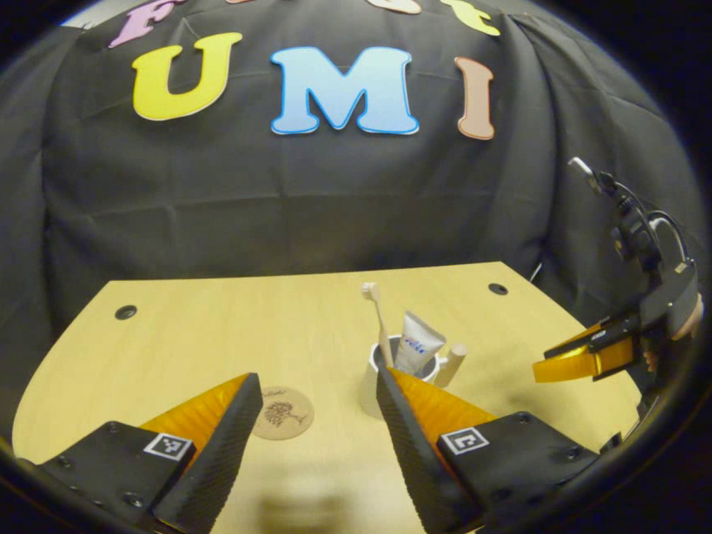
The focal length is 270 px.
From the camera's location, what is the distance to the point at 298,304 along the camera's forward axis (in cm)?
58.3

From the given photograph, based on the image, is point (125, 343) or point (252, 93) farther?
point (252, 93)

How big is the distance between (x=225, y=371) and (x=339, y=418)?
20.9 cm

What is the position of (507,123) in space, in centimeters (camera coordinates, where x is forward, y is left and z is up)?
(74.3, -60.3, 59.7)

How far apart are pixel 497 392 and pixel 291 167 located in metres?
0.76

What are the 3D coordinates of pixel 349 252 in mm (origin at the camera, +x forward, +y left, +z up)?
(804, 18, 48)

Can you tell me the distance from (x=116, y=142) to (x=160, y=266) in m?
0.47

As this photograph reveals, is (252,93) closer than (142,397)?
No

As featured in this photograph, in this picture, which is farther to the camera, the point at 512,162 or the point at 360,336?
the point at 512,162

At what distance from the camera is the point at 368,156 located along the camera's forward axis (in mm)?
708

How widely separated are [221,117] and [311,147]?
0.28 m

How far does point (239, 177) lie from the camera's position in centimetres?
62.7

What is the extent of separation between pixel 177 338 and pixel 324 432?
1.153 feet

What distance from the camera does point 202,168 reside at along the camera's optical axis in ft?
1.91

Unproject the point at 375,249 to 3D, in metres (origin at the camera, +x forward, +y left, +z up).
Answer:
(0.822, -0.062, 0.061)

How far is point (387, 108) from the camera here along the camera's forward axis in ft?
2.16

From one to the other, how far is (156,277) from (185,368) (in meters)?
0.45

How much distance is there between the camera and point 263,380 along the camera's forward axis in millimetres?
376

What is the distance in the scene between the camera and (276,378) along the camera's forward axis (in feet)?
1.26

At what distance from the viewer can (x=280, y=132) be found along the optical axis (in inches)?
24.15

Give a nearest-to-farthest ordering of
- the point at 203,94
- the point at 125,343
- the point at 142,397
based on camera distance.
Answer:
the point at 142,397 → the point at 125,343 → the point at 203,94

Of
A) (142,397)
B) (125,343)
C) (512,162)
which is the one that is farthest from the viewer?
(512,162)

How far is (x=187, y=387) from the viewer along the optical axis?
0.32 meters
